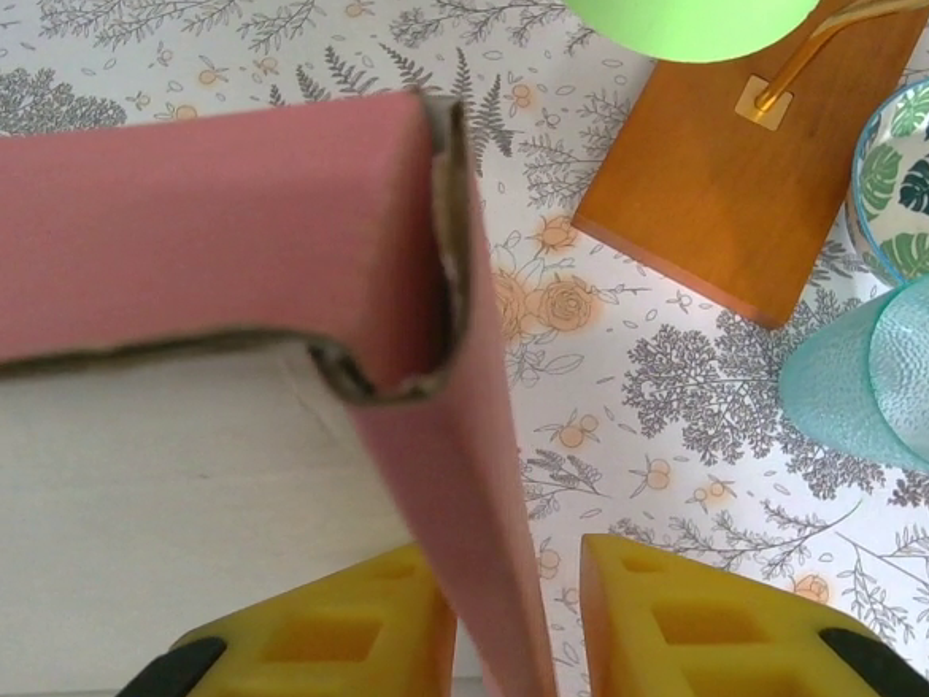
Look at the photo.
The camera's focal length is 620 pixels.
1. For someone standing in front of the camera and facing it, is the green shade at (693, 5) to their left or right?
Left
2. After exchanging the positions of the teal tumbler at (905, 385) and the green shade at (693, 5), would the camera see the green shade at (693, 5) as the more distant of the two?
Yes
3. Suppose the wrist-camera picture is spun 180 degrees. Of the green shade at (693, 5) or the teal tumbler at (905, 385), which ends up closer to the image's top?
The teal tumbler
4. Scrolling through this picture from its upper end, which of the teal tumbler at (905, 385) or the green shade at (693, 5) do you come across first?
The green shade
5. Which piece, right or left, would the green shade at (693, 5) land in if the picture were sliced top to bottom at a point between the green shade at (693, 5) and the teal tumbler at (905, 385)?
Left
